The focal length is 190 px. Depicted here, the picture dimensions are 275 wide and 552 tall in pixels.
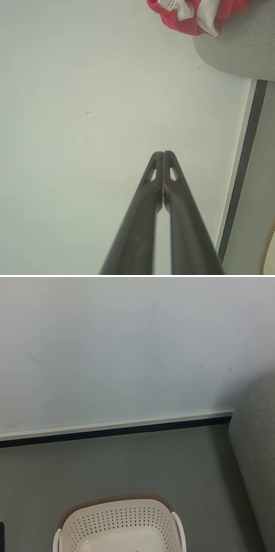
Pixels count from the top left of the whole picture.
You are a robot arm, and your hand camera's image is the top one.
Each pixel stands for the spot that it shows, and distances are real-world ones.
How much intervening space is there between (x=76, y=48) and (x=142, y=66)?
17.4cm

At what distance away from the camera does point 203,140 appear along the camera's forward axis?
0.628 metres

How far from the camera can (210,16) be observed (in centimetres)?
21.9

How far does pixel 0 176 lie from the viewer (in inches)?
24.89

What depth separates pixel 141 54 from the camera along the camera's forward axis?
543 millimetres

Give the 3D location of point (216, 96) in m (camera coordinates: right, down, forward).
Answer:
(0.255, -0.134, 0.585)

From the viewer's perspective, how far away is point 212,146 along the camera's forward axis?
0.637 m

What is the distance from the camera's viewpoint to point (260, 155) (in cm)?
57.3

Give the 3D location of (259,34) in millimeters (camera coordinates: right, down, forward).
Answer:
(134, -116, 195)

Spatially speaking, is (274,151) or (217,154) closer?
(274,151)

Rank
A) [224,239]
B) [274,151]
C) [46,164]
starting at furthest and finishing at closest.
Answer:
[224,239], [46,164], [274,151]

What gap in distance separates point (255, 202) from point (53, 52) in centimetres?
76.5

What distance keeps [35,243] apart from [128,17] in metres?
0.810

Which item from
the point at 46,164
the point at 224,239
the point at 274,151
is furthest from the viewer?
the point at 224,239

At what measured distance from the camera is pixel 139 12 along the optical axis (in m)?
0.513

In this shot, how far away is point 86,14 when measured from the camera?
0.509 m

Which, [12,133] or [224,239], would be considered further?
[224,239]

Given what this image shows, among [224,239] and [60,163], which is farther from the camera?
[224,239]

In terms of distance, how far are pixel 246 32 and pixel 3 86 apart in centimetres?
58.2

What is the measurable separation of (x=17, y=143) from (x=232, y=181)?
741mm

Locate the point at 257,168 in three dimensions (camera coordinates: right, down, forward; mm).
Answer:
(413, 106, 585)

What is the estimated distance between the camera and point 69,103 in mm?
575

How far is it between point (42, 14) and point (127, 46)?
0.208 metres
